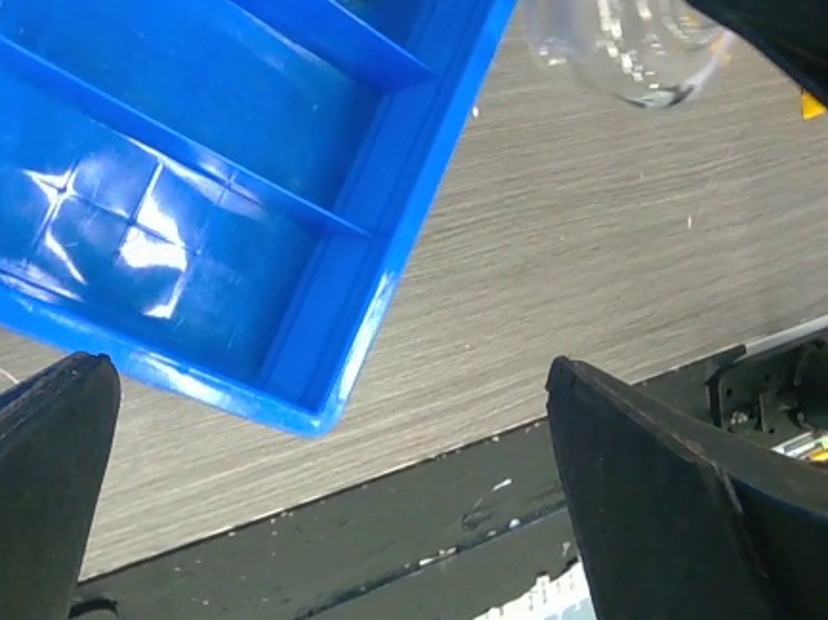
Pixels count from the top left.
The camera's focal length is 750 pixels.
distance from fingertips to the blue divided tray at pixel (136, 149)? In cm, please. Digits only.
23.4

